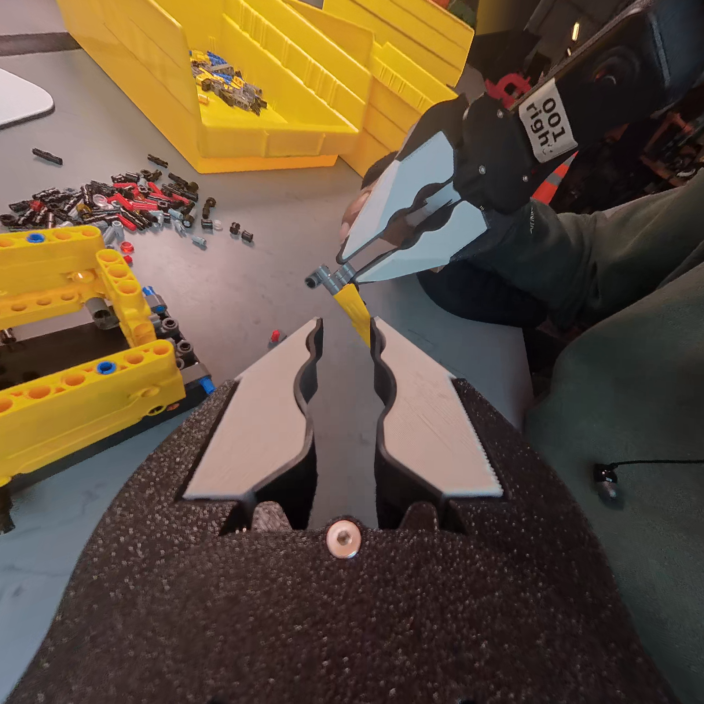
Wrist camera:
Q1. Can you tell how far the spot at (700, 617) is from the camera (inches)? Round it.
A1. 5 inches

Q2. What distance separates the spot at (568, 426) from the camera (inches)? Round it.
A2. 9 inches

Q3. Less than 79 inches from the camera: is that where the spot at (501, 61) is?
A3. no

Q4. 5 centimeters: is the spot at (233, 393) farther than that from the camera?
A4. yes

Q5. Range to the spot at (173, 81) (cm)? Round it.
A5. 23 centimeters

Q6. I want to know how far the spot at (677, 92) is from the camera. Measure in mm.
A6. 132 millimeters

